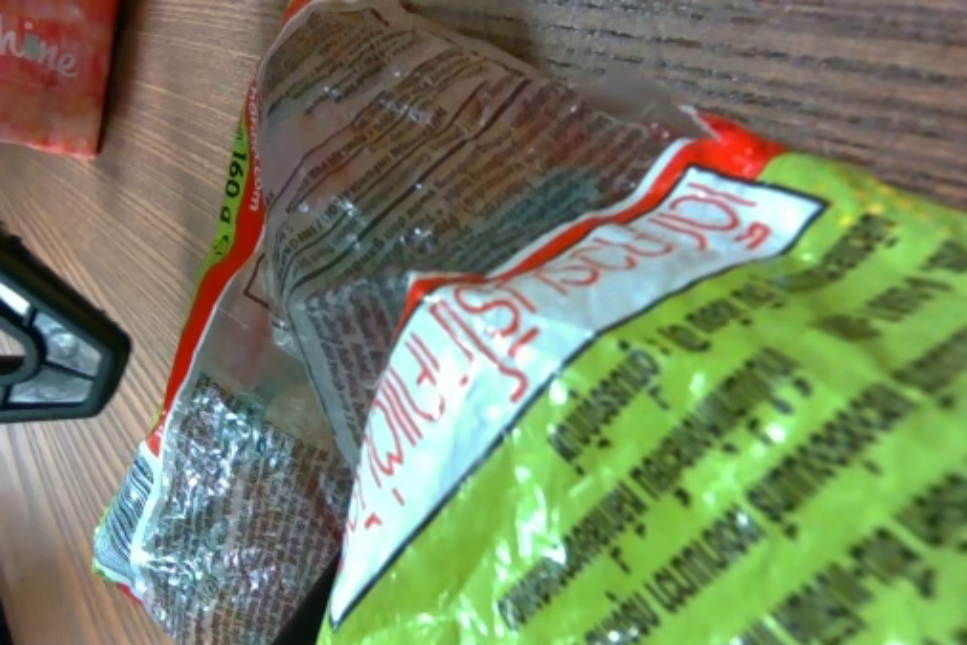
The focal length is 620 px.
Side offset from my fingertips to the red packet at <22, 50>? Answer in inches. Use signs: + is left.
+5.0
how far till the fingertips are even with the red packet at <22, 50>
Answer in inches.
5.7
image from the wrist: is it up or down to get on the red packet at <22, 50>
up
